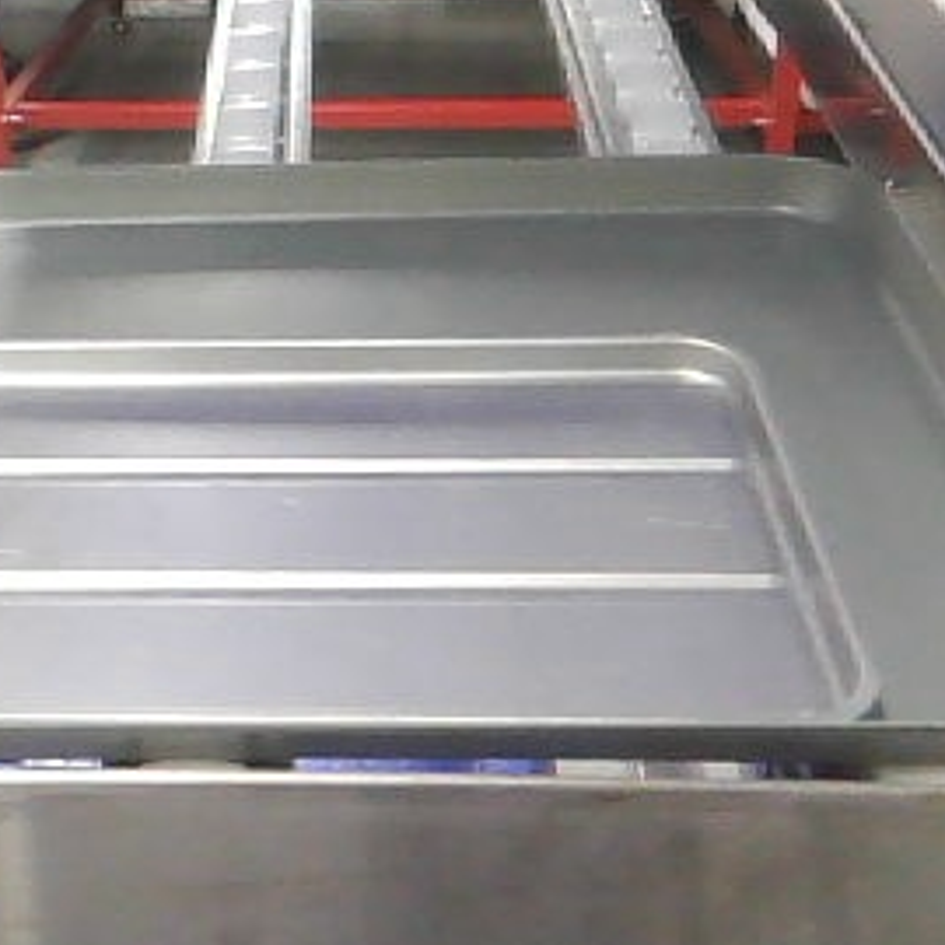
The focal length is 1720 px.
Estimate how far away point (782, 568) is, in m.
0.395
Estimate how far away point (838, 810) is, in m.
0.320
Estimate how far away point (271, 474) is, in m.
0.434
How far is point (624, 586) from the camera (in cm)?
39.2
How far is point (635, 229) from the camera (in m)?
0.539
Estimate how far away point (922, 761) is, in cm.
34.8
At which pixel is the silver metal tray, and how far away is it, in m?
(50, 460), 0.439 m
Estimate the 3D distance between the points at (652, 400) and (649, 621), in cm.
8.7
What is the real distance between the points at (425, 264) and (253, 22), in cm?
23.3
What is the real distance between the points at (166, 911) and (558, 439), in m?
0.164
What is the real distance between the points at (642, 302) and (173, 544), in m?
0.173
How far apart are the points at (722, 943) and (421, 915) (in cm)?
6.0
